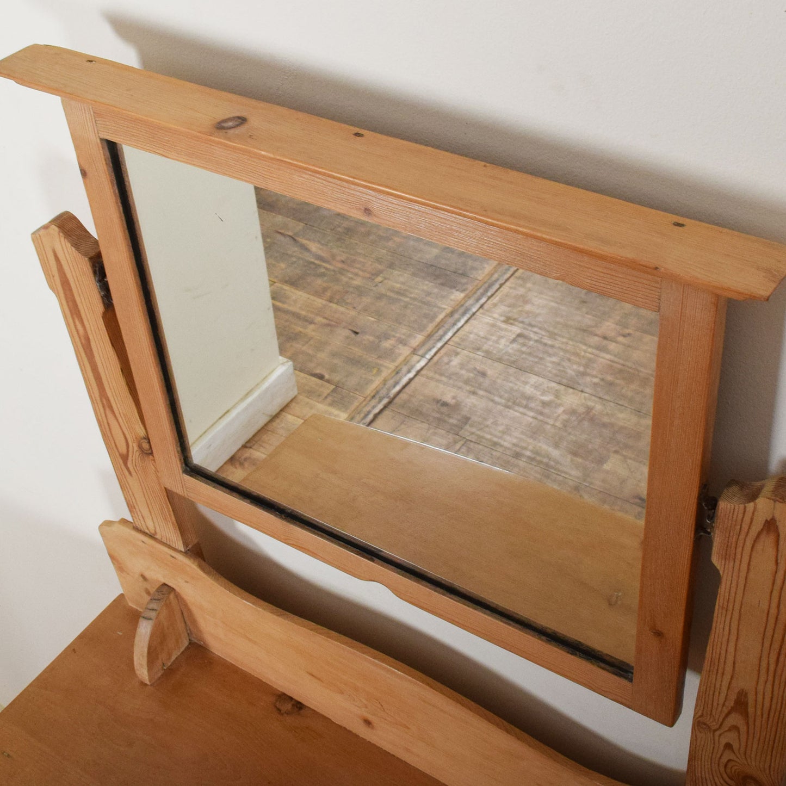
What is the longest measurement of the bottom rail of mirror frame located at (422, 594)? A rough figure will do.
48 centimeters.
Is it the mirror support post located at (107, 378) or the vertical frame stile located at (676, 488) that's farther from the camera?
The mirror support post.
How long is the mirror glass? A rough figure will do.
54 centimeters.
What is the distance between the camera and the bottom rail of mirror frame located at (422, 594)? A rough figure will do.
120 centimeters.
